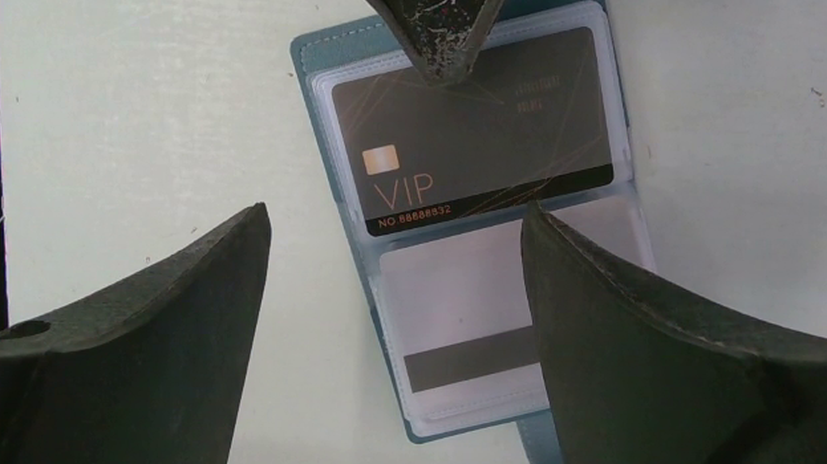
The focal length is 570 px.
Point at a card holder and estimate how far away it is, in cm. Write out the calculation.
Pixel: (442, 154)
Edges: (351, 243), (630, 167)
Apparent size = √((630 − 351)² + (243 − 167)²) = 289 px
Real size ≈ 9.8 cm
Depth = focal length × real size ÷ apparent size = 570 × 9.8 ÷ 289 = 19.3 cm
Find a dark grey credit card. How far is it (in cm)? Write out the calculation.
Pixel: (490, 143)
Edges: (350, 161), (603, 104)
Apparent size = √((603 − 350)² + (161 − 104)²) = 259 px
Real size ≈ 8.5 cm
Depth = focal length × real size ÷ apparent size = 570 × 8.5 ÷ 259 = 18.7 cm
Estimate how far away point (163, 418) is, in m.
0.082
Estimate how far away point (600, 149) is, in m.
0.189
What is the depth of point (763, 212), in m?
0.207
